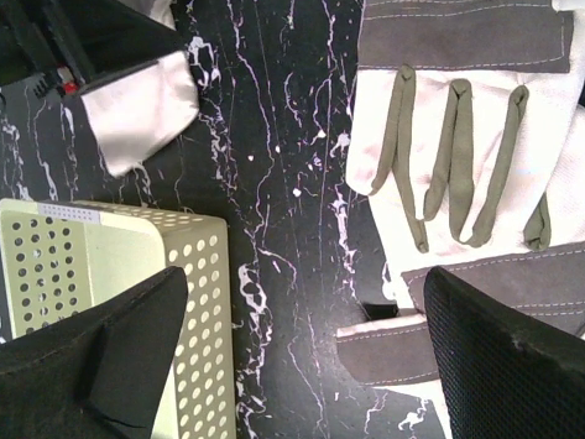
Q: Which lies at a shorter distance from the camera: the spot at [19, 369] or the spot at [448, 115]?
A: the spot at [19, 369]
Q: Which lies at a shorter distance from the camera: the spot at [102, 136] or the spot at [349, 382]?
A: the spot at [349, 382]
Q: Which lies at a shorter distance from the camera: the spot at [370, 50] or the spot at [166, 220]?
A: the spot at [370, 50]
